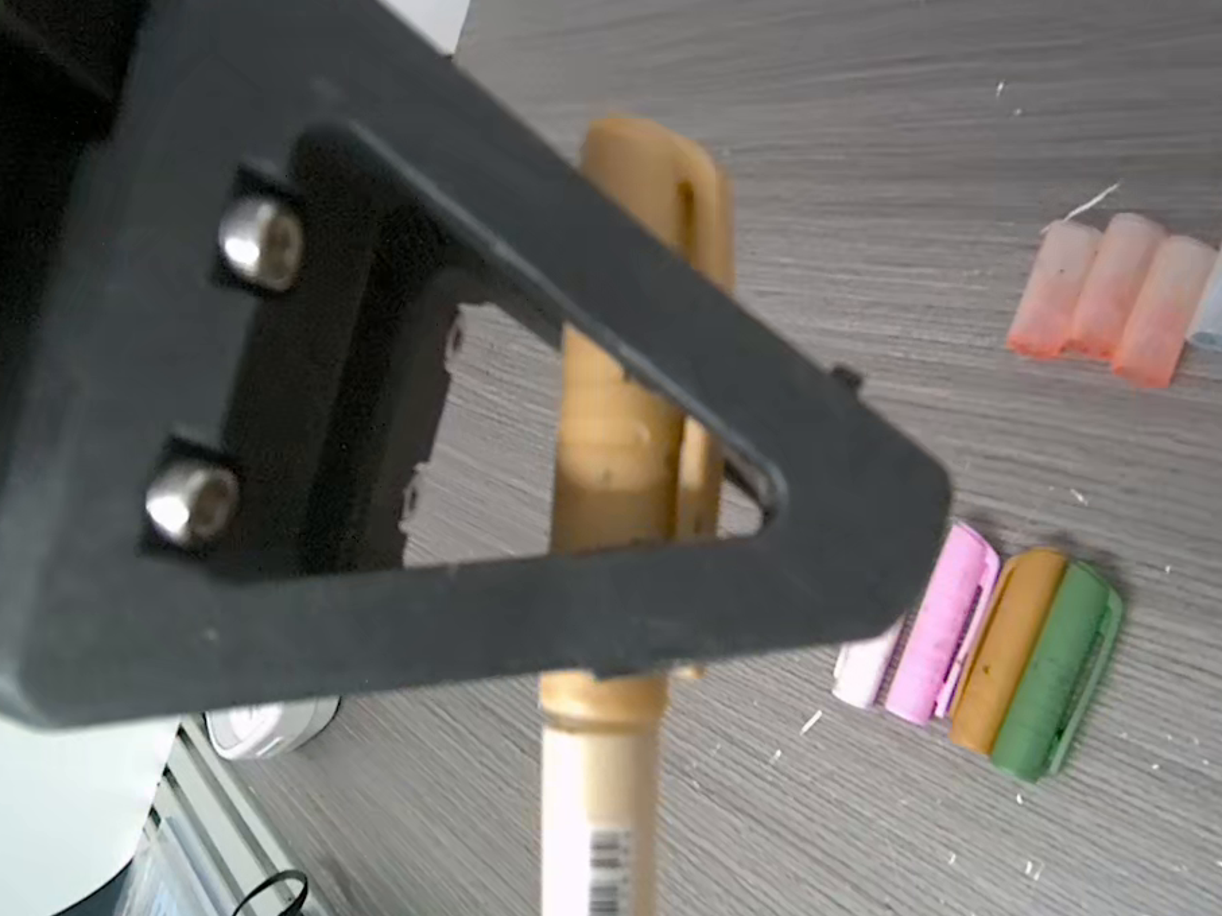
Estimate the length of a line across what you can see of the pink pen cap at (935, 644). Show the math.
Physical span ≈ 5.6 cm
Opposite edges: (905, 719), (980, 536)
Span in the image = √((980 − 905)² + (719 − 536)²) = 198 px
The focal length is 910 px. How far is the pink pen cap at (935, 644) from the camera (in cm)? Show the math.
Distance from the camera = focal length × physical span ÷ span in the image = 910 × 5.6 ÷ 198 = 25.7 cm
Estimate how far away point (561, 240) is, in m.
0.075
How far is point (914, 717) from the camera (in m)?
0.273
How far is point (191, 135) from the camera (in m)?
0.069
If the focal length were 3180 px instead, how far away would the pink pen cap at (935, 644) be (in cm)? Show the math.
Distance from the camera = focal length × physical span ÷ span in the image = 3180 × 5.6 ÷ 198 = 89.9 cm
